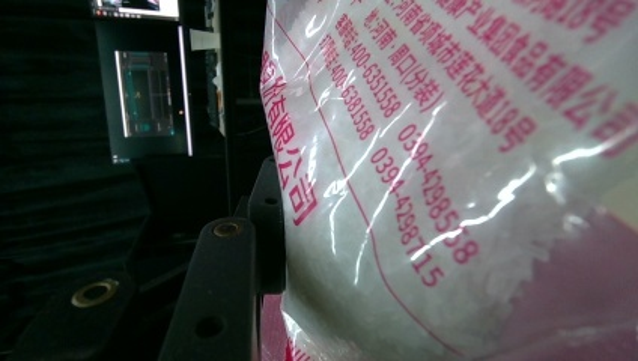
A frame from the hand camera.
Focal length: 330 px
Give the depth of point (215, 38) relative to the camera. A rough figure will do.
approximately 120 cm
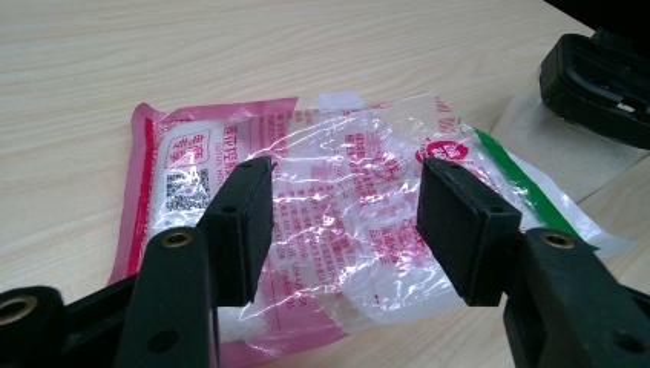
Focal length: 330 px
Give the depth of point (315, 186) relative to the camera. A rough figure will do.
approximately 17 cm
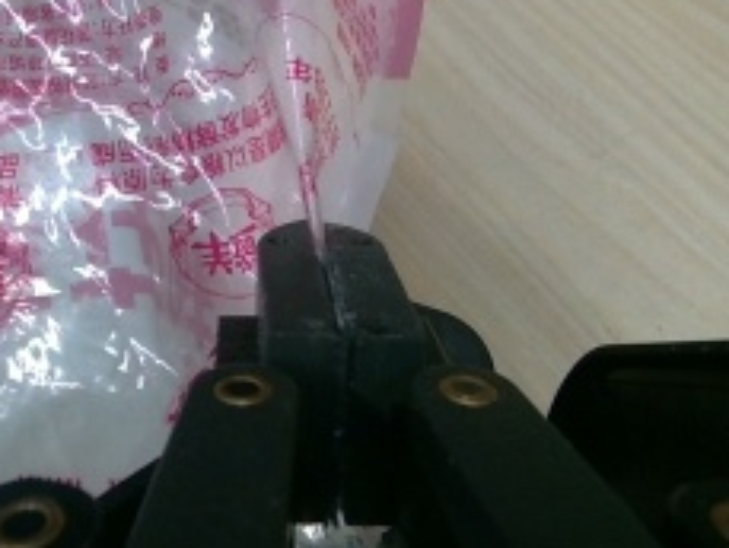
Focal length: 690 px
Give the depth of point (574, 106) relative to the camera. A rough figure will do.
approximately 28 cm
